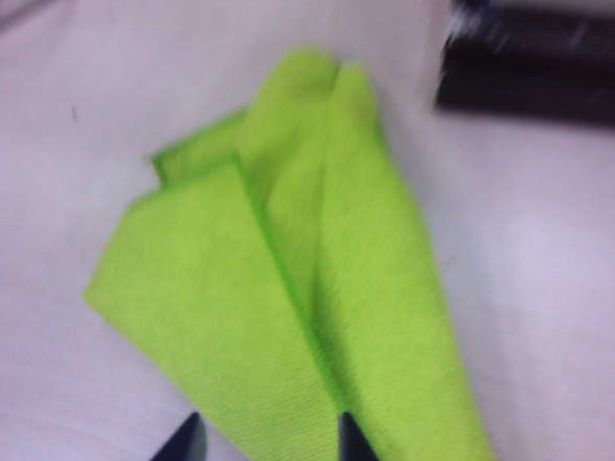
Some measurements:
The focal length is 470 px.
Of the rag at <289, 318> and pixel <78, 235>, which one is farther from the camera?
It would be pixel <78, 235>.
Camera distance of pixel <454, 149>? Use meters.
Depth: 0.257 m.
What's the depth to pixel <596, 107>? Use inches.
Pixel <596, 107> sits about 9.1 in away.
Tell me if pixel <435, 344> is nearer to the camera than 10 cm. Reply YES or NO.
NO
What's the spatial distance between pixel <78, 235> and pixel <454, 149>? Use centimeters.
They're about 22.6 cm apart.
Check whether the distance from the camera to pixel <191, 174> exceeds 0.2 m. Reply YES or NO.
YES
